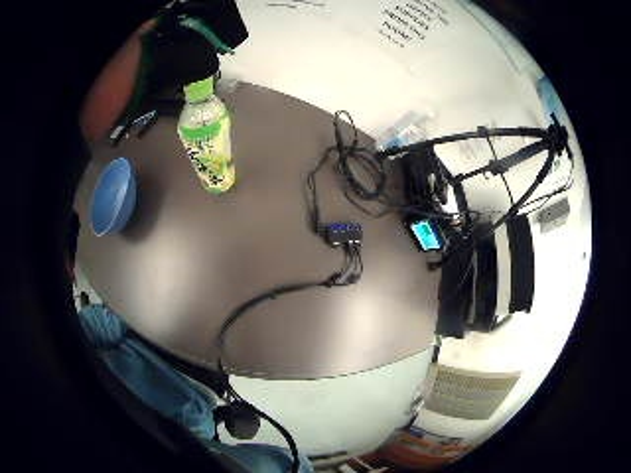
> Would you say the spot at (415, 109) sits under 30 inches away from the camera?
Yes.
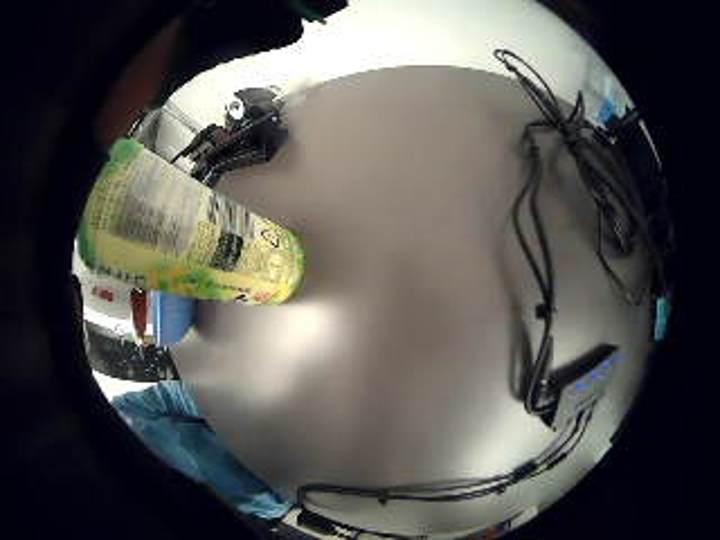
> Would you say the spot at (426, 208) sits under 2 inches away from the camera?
No.
